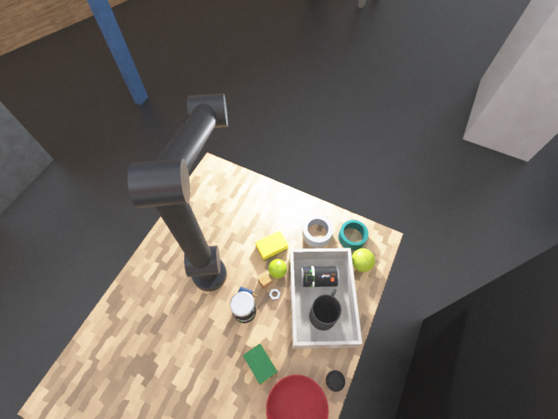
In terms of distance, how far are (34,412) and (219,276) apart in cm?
63.6

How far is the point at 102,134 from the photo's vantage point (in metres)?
2.500

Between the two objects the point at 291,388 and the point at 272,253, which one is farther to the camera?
the point at 272,253

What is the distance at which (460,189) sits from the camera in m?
2.304

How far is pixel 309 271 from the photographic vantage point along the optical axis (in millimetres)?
1150

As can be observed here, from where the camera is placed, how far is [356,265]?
3.862 ft

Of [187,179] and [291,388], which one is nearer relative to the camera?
[187,179]

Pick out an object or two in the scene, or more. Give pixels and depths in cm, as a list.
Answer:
- can (319,276): 114.2 cm
- ball (335,380): 100.9 cm
- sponge (271,245): 122.6 cm

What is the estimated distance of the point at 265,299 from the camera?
46.19 inches

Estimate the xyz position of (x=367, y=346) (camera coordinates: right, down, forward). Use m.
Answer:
(0.457, 0.707, 1.846)

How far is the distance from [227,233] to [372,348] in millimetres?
1071

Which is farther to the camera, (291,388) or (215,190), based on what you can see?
(215,190)

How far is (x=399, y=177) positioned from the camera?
2347 mm

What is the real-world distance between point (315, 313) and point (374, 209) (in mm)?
1233

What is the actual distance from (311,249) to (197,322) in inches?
17.10

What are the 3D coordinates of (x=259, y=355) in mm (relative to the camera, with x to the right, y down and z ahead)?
(-57, 437, 1065)

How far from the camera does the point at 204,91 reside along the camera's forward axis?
2.707 meters

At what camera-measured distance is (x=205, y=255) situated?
99.2cm
